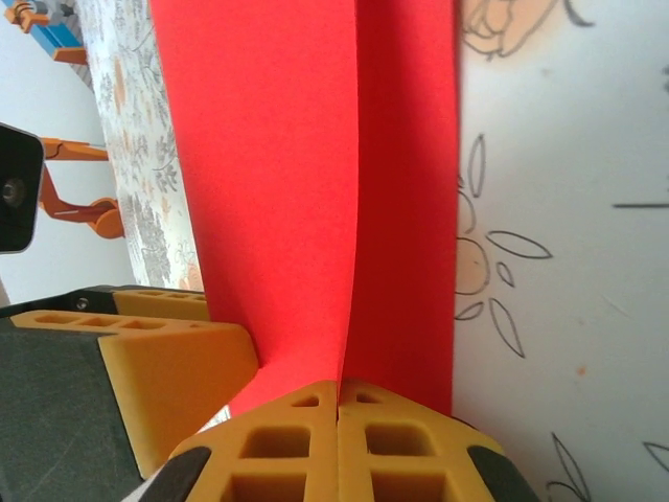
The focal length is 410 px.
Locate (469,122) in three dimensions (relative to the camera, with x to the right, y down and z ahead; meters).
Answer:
(0.022, -0.021, 0.068)

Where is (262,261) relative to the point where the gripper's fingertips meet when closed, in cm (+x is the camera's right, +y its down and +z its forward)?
(-2.0, -3.1, 1.9)

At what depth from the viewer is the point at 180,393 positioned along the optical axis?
10.2 cm

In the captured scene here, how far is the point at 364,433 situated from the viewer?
6.8 cm

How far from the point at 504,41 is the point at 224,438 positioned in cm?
7.5

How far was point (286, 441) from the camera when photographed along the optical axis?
74 millimetres

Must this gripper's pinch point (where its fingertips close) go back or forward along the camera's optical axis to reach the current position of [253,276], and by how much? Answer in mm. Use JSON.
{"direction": "forward", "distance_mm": 23}

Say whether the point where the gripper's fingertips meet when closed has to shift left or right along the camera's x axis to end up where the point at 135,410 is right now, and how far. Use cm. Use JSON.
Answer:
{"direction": "left", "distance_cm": 4.7}

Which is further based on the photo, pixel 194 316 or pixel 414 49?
pixel 194 316

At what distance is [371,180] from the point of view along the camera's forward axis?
84mm

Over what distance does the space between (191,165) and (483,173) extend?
8.7 cm

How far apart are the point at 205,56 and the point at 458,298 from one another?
0.089 metres

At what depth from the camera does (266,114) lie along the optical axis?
10.0 centimetres

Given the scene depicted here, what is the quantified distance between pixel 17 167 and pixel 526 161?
164 mm

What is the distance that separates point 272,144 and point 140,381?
0.209 feet

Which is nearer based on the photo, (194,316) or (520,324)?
(520,324)

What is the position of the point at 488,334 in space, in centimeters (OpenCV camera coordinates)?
(2.7, 1.5, 7.3)

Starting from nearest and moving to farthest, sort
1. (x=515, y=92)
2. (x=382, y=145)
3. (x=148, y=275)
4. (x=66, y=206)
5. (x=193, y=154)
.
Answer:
(x=515, y=92)
(x=382, y=145)
(x=193, y=154)
(x=148, y=275)
(x=66, y=206)

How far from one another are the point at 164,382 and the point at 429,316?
65 mm

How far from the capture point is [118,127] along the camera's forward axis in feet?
1.346

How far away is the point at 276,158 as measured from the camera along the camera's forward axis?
0.331 ft

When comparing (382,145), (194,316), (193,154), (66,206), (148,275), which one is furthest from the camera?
(66,206)

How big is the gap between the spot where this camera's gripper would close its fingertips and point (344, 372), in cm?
0.6

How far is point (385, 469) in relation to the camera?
0.194 feet

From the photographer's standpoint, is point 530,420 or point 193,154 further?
point 193,154

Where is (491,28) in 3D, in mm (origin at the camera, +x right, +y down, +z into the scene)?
(23, -33, 61)

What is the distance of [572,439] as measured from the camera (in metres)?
0.063
